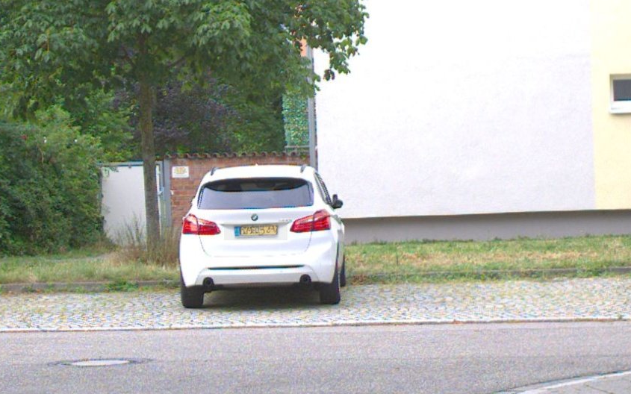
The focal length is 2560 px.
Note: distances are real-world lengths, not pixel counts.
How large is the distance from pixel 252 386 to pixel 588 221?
1035 inches

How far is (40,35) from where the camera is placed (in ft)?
106

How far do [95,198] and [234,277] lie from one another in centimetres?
1518

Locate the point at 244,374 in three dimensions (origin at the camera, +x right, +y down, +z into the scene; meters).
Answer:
(-0.53, 1.33, 19.21)

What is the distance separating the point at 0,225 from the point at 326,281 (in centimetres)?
1424

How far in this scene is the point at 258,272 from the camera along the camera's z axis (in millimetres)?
28163

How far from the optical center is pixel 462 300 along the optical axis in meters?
29.7

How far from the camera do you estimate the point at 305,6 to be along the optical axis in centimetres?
3487

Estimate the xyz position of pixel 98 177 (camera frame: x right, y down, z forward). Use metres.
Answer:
(-3.69, -0.33, 43.39)

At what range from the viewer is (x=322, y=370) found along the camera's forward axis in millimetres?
19429

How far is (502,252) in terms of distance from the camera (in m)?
37.9

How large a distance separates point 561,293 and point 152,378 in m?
12.0

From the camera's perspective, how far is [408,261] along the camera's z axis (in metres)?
36.9

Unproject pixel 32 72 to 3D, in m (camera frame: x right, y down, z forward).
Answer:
(-3.76, -1.64, 33.88)

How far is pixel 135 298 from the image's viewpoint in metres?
31.7

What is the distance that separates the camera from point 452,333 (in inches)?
966
